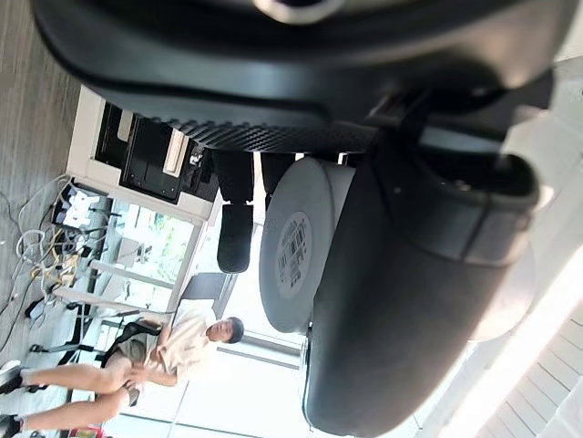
Q: Figure out the depth difference between the spot at (303, 262) and the closer spot at (359, 348)
A: roughly 3.0 centimeters
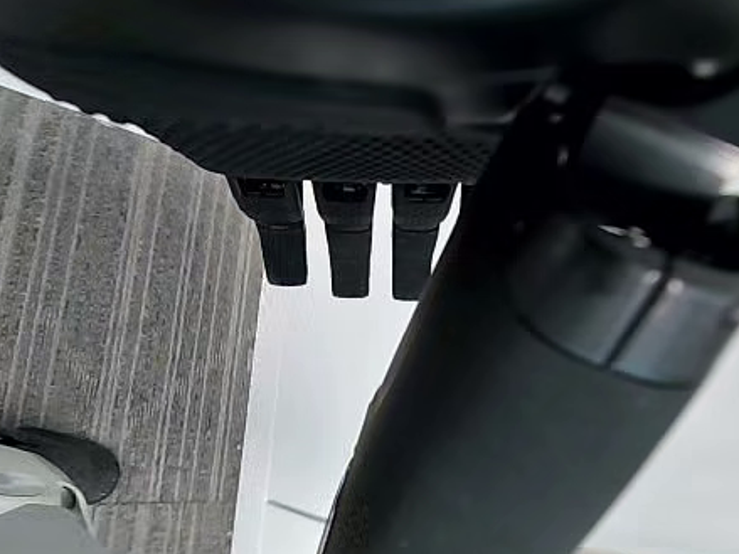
Q: Figure out the depth difference between the spot at (223, 278) and the closer spot at (729, 509)
A: roughly 47.9 centimeters
